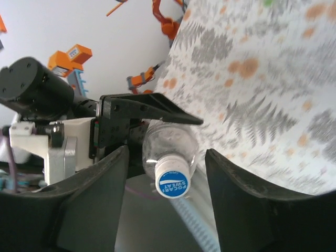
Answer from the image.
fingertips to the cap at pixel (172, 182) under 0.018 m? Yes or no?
No.
